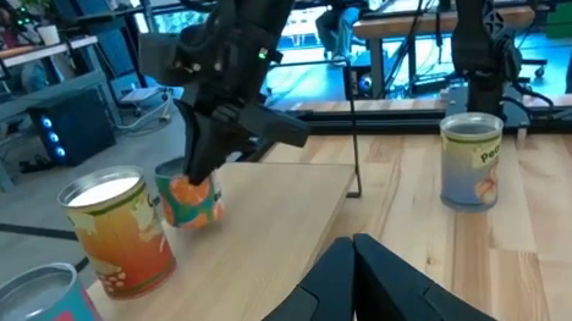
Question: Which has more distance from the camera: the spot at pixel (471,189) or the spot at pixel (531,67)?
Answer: The spot at pixel (531,67).

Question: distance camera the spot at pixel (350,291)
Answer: 0.2ft.

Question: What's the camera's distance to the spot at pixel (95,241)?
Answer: 1.1ft.

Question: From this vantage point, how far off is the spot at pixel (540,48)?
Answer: 12.2ft.

